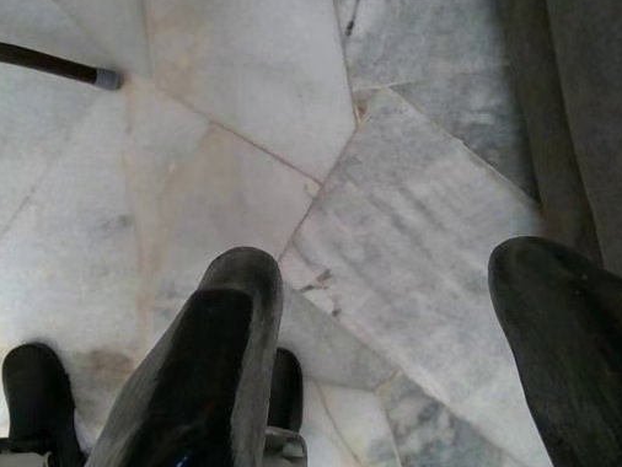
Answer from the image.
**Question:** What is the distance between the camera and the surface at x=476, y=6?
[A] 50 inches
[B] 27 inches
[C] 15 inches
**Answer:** B

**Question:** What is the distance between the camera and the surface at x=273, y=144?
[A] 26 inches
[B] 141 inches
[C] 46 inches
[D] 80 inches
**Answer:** A

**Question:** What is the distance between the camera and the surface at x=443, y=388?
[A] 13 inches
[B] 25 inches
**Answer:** B

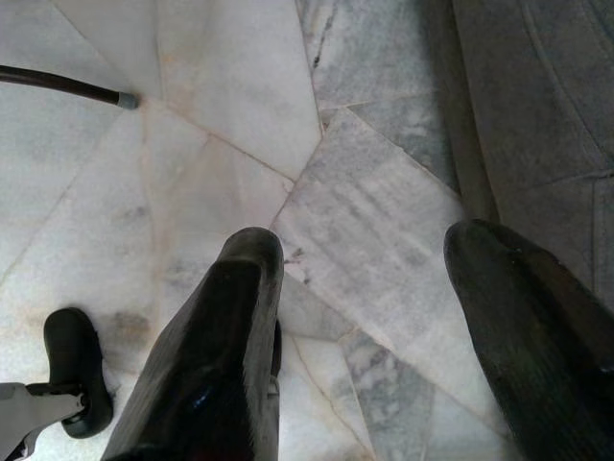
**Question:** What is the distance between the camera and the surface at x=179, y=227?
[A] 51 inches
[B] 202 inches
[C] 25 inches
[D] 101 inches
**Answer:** C

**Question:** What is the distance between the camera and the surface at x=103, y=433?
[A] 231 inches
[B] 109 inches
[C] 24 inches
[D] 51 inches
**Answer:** C

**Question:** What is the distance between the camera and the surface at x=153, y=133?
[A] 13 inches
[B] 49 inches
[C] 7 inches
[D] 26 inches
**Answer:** D

